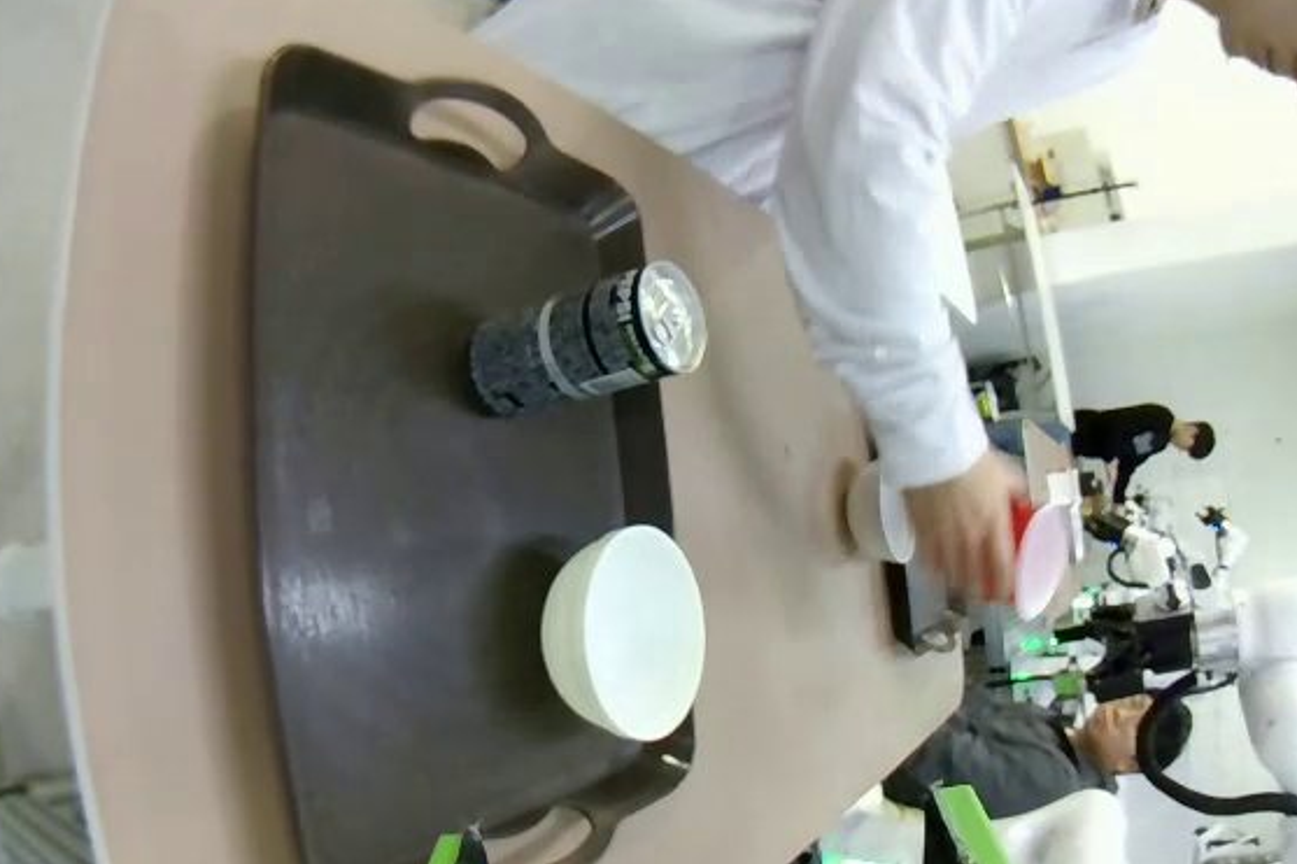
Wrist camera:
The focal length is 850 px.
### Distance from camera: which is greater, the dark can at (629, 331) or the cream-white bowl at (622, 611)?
the cream-white bowl

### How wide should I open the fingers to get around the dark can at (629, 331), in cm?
4.9 cm

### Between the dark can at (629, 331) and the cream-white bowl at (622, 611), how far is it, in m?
0.144 m

